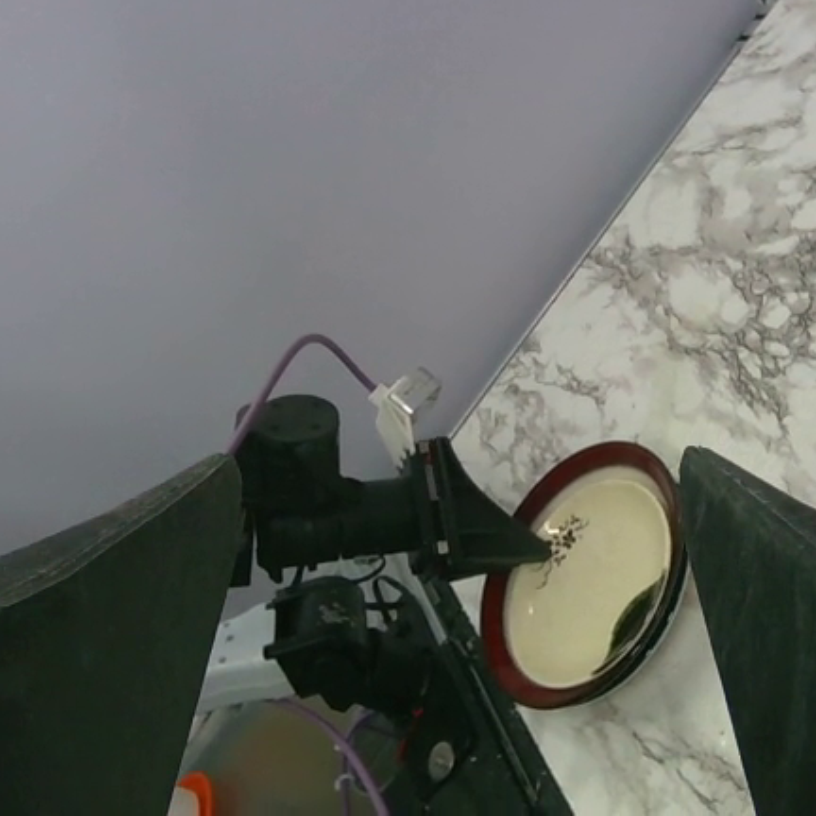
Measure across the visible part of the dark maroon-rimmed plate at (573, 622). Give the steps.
Physical size ≈ 19.7 cm
Edge pixels: (533, 706), (644, 447)
Size in pixels = √((644 − 533)² + (706 − 447)²) = 282 px
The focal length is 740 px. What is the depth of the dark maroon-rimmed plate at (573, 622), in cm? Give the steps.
Depth = focal length × physical size ÷ size in pixels = 740 × 19.7 ÷ 282 = 51.7 cm
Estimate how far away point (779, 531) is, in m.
0.10
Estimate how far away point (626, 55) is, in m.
0.84
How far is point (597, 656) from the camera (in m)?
0.50
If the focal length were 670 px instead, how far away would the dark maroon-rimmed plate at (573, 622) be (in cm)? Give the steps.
Depth = focal length × physical size ÷ size in pixels = 670 × 19.7 ÷ 282 = 46.8 cm
